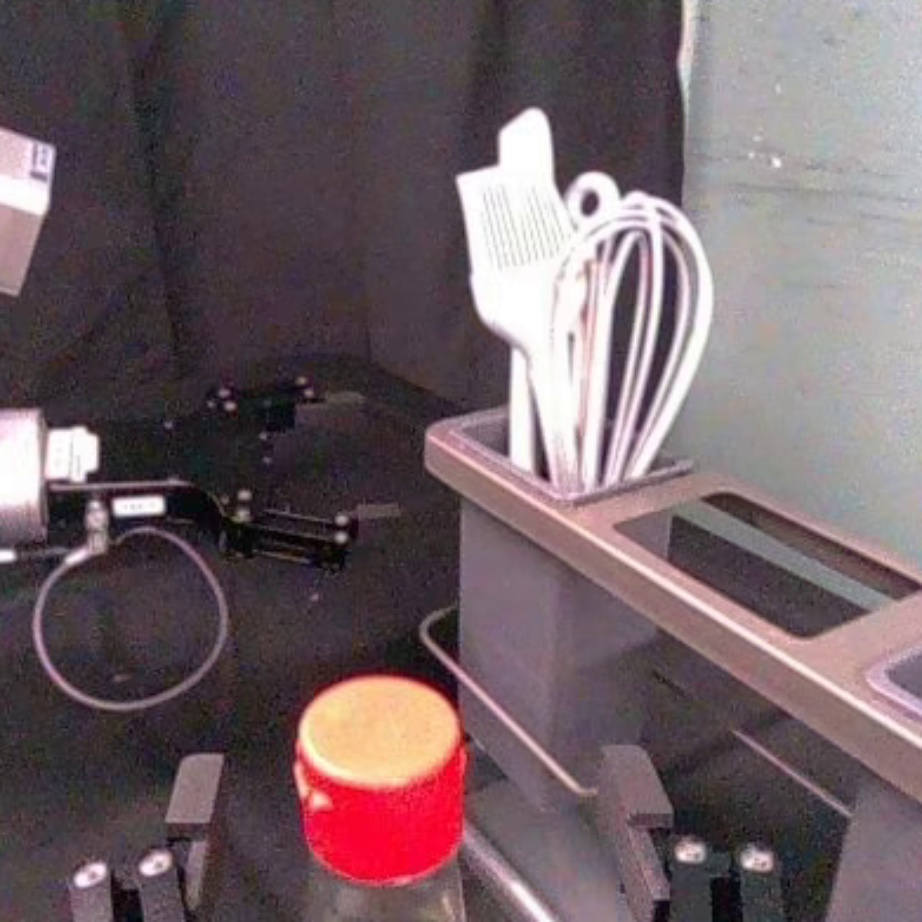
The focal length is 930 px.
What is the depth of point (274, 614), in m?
0.496
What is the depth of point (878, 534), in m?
0.794
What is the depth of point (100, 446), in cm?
40.1
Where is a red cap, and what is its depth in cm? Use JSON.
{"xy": [380, 755], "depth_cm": 15.7}
